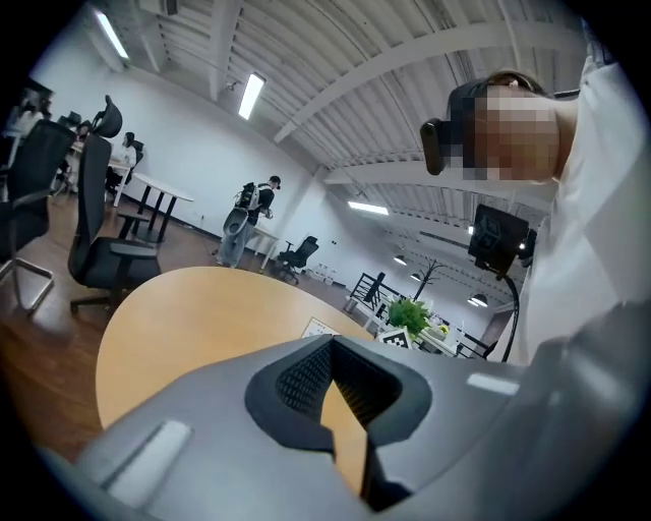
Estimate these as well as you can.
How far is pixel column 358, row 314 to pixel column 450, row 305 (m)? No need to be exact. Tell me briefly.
Looks like 3.2 m.
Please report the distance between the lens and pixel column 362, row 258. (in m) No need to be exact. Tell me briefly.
Looks like 6.1 m.
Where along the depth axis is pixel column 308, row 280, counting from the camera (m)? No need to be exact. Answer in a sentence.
I'd estimate 4.8 m.
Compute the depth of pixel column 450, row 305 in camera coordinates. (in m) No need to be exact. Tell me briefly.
Roughly 4.1 m.
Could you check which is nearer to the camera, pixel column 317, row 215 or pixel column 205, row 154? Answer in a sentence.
I'd say pixel column 205, row 154.
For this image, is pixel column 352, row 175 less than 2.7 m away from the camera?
no
